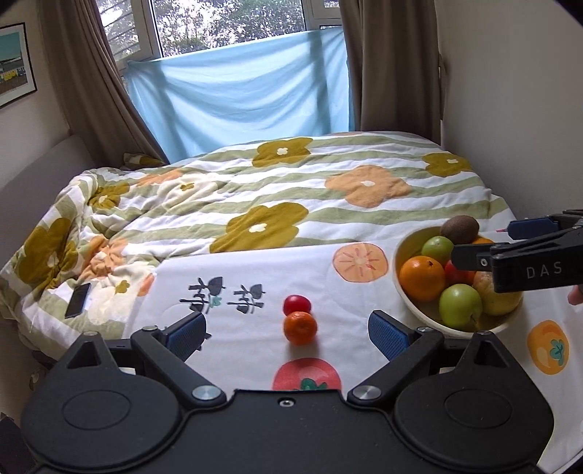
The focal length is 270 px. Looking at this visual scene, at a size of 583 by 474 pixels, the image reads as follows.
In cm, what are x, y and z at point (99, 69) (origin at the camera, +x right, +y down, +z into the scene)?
(-107.5, -105.2, 100.4)

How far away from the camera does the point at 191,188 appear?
1.05m

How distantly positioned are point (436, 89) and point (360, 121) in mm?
498

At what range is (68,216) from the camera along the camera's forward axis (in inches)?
30.04

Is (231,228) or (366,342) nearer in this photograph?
(366,342)

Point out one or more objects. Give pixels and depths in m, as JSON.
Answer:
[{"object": "cream bowl", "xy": [401, 292], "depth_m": 0.299}, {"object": "flowered quilt", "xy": [292, 190], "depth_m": 0.923}, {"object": "phone", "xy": [77, 300], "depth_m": 0.672}, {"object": "small mandarin", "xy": [300, 327], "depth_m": 0.295}, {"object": "red tomato", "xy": [297, 305], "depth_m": 0.328}, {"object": "cloth", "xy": [255, 263], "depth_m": 0.427}]

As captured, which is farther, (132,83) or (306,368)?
(132,83)

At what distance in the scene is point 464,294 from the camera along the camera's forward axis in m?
0.26

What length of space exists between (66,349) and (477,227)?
3.321 feet

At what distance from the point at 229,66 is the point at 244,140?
18.80 inches

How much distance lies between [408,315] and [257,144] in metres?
1.17

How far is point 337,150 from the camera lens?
43.41 inches

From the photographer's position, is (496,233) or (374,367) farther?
(496,233)

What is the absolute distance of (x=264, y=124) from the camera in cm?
149.1

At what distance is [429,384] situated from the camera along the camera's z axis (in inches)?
2.37

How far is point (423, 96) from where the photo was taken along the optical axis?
3.888 ft

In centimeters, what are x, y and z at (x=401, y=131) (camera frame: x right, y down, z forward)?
(66.0, -70.1, 134.9)

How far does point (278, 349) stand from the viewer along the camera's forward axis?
310 mm
